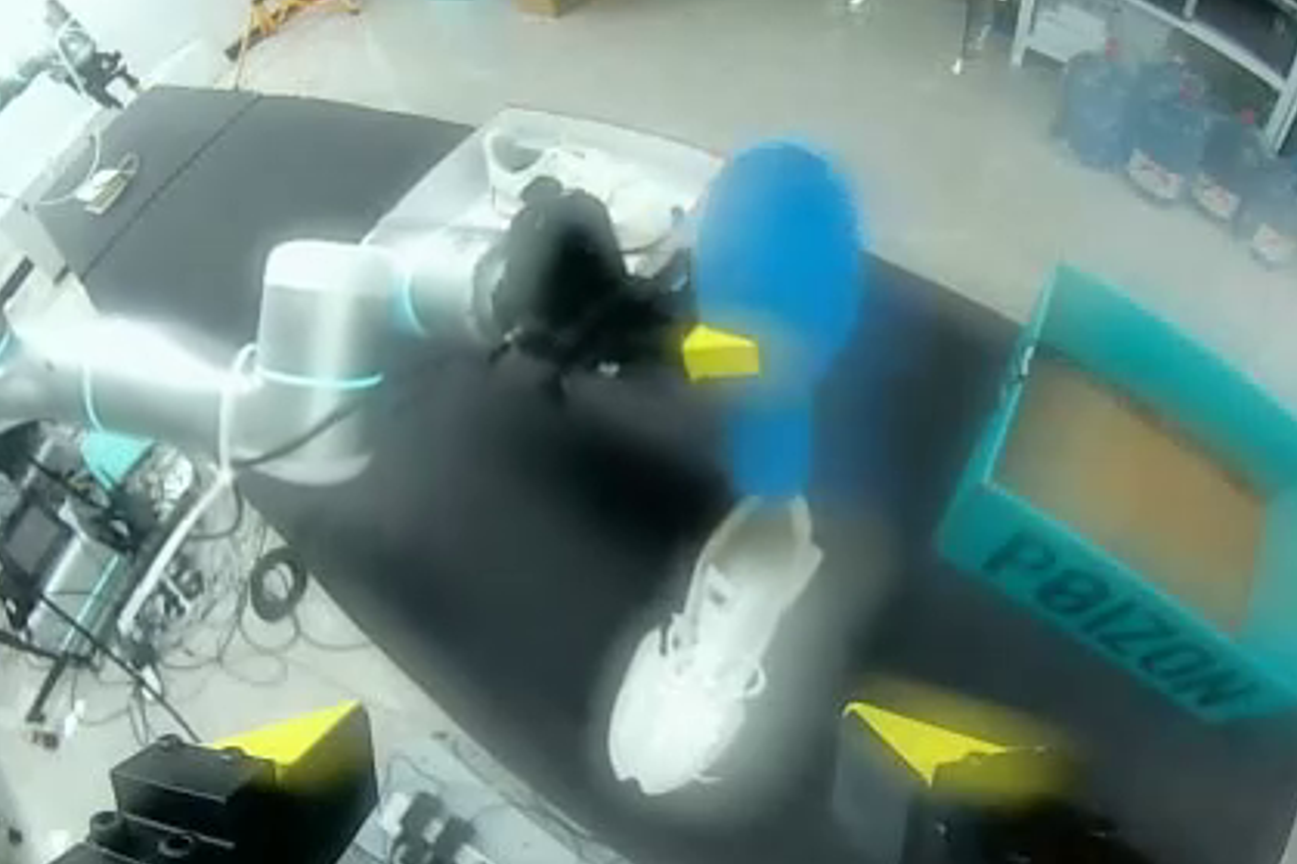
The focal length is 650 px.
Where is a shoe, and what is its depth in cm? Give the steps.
Position in the image: (691, 679)
Edges: (669, 619), (763, 666)
Size in the image = √((763 - 669)² + (666 - 619)²) = 105 px
Physical size ≈ 8.6 cm
Depth = focal length · physical size / size in the image = 650 · 8.6 / 105 = 53.2 cm
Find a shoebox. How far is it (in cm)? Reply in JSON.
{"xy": [1140, 500], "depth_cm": 53.2}
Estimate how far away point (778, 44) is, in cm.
224.2
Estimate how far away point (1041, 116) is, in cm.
184.7
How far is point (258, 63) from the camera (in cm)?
337.0
